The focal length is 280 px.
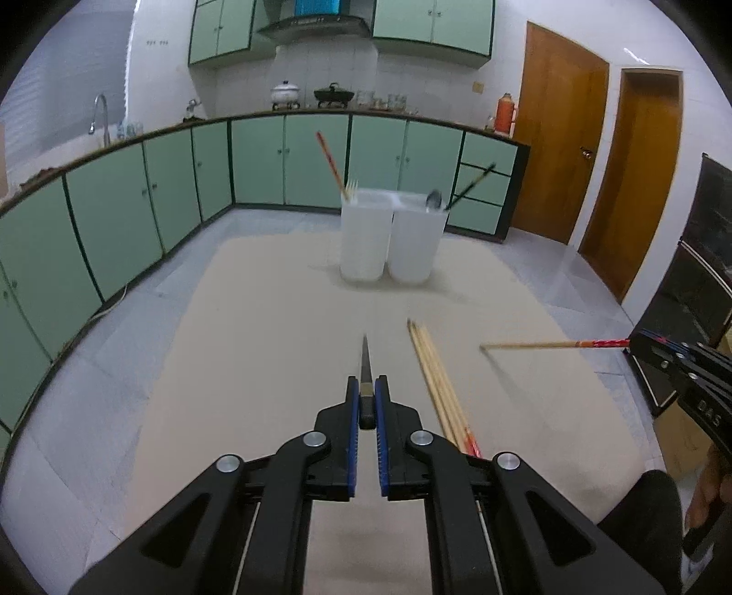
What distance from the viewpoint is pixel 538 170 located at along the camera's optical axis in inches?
74.48

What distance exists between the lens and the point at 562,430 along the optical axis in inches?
9.50

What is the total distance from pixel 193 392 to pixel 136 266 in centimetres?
140.3

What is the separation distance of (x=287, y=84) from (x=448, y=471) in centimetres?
238.7

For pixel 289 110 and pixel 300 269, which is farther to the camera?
pixel 289 110

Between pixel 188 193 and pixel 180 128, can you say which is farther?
pixel 188 193

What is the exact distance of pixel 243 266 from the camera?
16.88 inches

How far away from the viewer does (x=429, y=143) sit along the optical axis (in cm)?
153.2

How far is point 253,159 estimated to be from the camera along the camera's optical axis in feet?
5.728

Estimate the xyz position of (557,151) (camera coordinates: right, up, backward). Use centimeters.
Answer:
(168.5, 140.7, -172.5)

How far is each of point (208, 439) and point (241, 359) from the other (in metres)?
0.101

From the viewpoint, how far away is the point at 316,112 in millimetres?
1492

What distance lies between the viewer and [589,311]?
4.479 ft

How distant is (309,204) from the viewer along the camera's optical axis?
76.38 inches

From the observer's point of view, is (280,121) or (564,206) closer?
(280,121)

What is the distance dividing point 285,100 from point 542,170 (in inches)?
86.94

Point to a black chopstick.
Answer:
(365,366)

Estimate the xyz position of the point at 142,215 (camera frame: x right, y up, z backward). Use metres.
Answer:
(-1.179, 0.508, -1.068)
